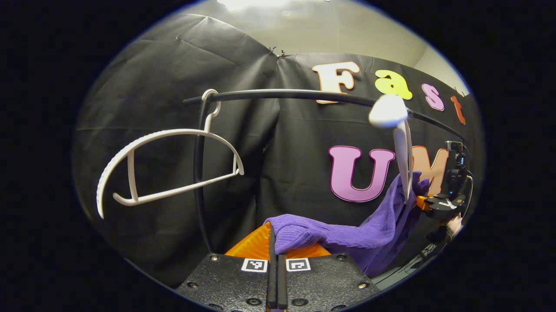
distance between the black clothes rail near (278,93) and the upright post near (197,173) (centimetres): 20.5
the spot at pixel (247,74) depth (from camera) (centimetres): 53.4
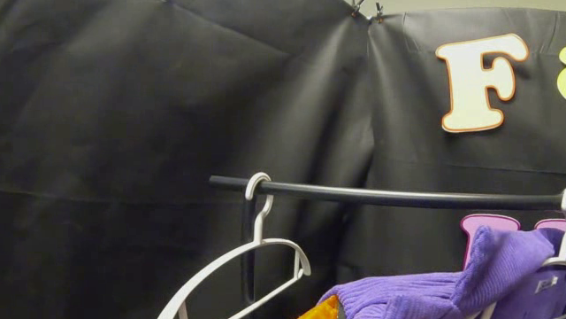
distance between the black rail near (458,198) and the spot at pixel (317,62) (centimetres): 57.7
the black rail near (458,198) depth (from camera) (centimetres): 23.0
